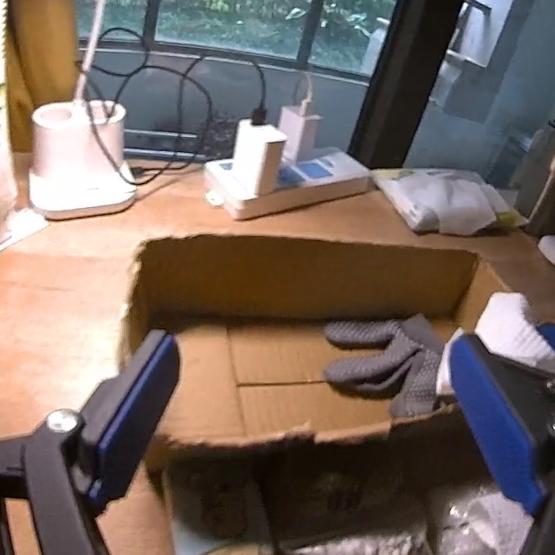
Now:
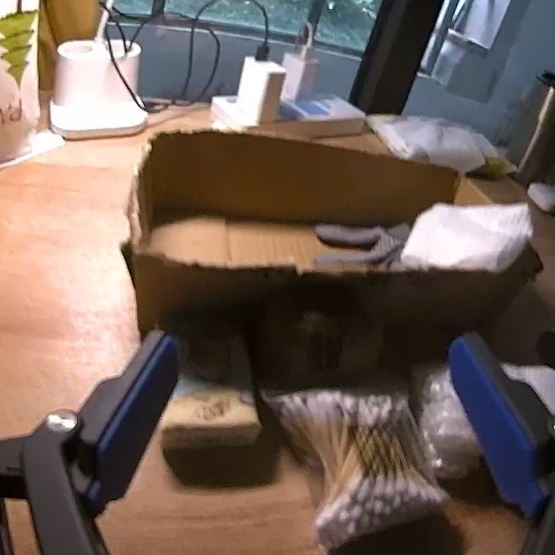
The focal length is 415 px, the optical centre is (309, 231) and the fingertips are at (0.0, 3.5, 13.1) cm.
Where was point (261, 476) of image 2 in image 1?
out of view
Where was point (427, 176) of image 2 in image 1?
[444, 263]
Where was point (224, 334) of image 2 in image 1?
[236, 480]
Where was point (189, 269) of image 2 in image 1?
[197, 447]
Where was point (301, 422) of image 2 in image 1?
out of view
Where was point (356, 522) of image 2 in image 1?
out of view
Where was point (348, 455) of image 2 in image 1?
out of view
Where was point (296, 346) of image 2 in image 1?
[315, 501]
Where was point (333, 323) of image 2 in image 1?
[352, 479]
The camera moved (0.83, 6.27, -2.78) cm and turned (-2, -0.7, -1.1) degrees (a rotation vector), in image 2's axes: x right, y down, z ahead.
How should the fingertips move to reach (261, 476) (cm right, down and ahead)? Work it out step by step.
Match in image 1: out of view, so can't triangulate
Depth ≈ 17.2 cm
Right of the camera ≈ -2.2 cm
Down from the camera ≈ 11.7 cm
Offset = (right, down, depth) - fingertips = (-2.2, 11.7, 17.2) - (0.0, 3.5, 13.1) = (-2.2, 8.2, 4.1) cm
Would closing now pinch that exact spot? no
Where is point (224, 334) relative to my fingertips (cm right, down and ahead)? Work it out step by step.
Match in image 1: (236, 480)
Lens distortion: too large to triangulate
Depth ≈ 20.4 cm
Right of the camera ≈ -4.3 cm
Down from the camera ≈ 5.3 cm
Offset = (right, down, depth) - fingertips = (-4.3, 5.3, 20.4) - (0.0, 3.5, 13.1) = (-4.3, 1.8, 7.3) cm
Would closing now pinch that exact spot? no
